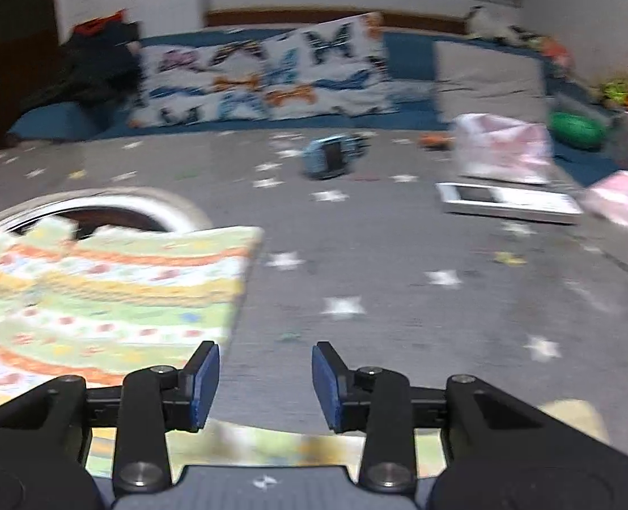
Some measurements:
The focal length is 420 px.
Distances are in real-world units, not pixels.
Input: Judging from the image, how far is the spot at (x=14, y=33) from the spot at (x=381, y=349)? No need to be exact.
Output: 105 in
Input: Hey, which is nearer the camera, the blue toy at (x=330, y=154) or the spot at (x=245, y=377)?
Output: the spot at (x=245, y=377)
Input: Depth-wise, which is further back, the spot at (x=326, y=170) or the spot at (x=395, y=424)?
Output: the spot at (x=326, y=170)
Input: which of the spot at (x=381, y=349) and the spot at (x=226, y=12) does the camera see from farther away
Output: the spot at (x=226, y=12)
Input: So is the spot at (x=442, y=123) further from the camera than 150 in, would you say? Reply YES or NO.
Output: NO
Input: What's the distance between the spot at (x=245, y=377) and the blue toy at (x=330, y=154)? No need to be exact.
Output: 11 in
